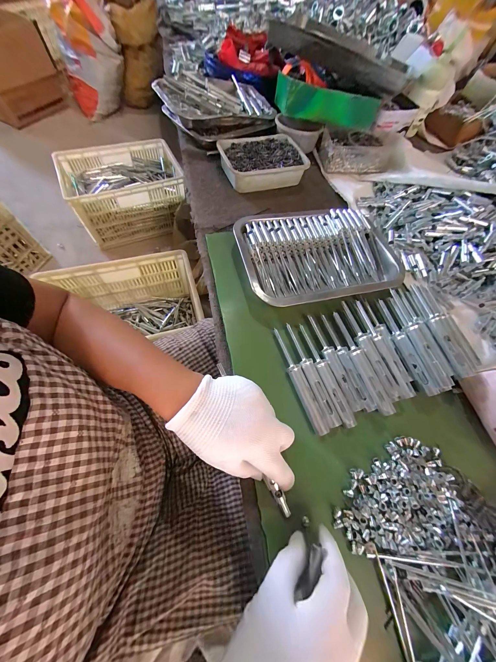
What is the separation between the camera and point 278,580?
0.648 ft

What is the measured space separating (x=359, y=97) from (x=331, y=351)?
1.944 feet

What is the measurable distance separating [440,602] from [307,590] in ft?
0.502

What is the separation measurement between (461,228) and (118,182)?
1.168m

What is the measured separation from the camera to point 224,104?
21.84 inches

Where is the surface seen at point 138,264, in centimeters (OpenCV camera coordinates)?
(-36.6, -22.2, 76.6)

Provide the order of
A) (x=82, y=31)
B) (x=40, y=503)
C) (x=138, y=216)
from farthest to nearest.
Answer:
(x=82, y=31)
(x=138, y=216)
(x=40, y=503)

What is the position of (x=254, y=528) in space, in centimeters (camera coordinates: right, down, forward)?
(0.7, 21.2, 24.6)

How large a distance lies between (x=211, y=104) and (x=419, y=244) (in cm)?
56.5

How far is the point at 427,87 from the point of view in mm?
541

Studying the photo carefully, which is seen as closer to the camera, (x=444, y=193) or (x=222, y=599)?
(x=222, y=599)

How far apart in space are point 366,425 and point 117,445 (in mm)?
294

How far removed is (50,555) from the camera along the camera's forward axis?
14.0 cm

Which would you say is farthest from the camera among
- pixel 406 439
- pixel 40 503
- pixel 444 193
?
pixel 444 193

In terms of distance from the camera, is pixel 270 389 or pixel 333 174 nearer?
pixel 270 389

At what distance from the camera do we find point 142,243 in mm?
1126

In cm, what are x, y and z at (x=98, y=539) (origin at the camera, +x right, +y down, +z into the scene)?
(-11.4, 15.9, 17.4)

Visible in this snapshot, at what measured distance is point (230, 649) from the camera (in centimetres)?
17.3

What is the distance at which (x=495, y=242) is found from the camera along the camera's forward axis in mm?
403

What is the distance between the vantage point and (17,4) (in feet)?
4.810

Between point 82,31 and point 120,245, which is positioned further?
point 82,31

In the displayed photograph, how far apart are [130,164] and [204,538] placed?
4.375ft

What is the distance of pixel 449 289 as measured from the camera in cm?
39.8
